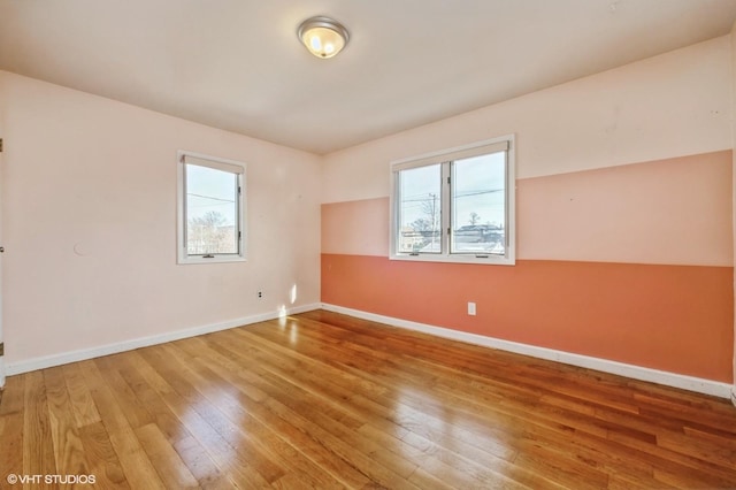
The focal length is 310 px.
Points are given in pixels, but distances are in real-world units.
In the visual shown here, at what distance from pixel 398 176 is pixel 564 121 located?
1.94 meters

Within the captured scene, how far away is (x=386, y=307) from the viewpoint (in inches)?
168

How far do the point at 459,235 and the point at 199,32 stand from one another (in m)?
2.99

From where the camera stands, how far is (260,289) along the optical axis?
4363 millimetres

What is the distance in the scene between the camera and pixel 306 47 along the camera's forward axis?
2295 millimetres

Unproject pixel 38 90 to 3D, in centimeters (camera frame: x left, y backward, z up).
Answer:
(291, -274, 137)

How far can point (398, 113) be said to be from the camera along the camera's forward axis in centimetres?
351

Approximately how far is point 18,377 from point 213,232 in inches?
81.6

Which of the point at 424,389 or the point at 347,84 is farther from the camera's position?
the point at 347,84

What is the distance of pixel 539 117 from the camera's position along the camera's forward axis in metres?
2.99

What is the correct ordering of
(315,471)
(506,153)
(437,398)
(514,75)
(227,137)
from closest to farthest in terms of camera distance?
(315,471)
(437,398)
(514,75)
(506,153)
(227,137)

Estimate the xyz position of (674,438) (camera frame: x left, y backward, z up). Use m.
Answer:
(-1.76, -1.78, -1.11)

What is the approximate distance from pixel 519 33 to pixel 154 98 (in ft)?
10.9

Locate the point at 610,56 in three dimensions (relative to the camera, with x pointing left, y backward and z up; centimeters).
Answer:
(-192, -246, 149)

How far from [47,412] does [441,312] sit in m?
3.44

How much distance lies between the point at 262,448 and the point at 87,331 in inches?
98.0

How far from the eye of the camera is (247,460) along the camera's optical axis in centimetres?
161

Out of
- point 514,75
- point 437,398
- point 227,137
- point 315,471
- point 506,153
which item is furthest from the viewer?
point 227,137

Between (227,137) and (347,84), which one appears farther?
(227,137)

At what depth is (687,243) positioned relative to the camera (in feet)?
7.73

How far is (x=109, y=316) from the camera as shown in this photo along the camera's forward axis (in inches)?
122

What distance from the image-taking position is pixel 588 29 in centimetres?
213

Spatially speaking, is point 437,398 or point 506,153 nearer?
point 437,398
